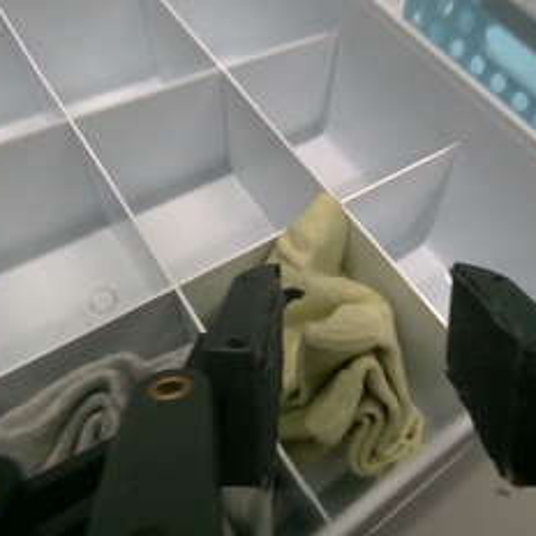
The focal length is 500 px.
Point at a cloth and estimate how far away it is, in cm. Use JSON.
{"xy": [345, 391], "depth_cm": 12.0}
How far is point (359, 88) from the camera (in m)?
0.227
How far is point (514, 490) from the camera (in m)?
0.182
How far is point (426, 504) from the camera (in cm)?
17.6
